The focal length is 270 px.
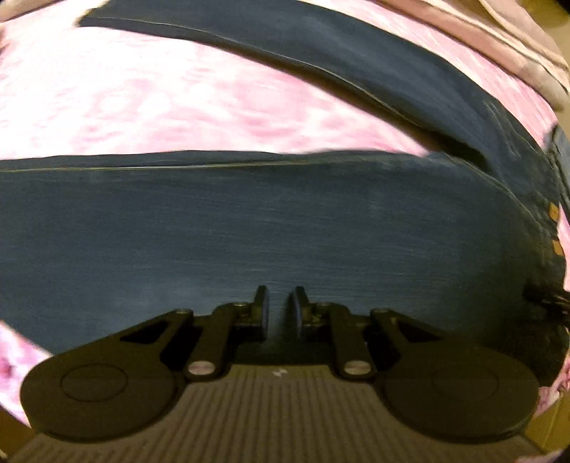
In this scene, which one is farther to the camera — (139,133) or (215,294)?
(139,133)

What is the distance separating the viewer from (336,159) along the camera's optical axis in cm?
19.3

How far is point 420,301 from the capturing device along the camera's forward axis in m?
0.166

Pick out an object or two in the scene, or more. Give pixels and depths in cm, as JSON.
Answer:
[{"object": "jeans", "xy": [285, 228], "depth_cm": 17.1}, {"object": "bed", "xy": [177, 99], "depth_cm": 21.1}]

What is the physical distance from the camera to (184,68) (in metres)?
0.224

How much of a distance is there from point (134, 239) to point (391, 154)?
0.678ft

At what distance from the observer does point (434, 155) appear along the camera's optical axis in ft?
0.694

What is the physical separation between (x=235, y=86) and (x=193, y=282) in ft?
0.598

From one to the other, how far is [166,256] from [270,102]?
0.530 ft

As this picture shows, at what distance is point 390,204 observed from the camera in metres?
0.189

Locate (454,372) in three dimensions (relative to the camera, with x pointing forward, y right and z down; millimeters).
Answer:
(51, 46, 38)

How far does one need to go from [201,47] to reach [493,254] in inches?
14.68

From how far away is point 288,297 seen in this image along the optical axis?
0.157 m

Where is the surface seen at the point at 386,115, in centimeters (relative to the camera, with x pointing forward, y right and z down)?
(24.7, 11.3, -11.9)

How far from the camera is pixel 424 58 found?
0.282m

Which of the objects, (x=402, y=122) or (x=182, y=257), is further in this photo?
(x=402, y=122)

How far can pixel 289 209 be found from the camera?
0.177m

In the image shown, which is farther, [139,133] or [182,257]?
[139,133]
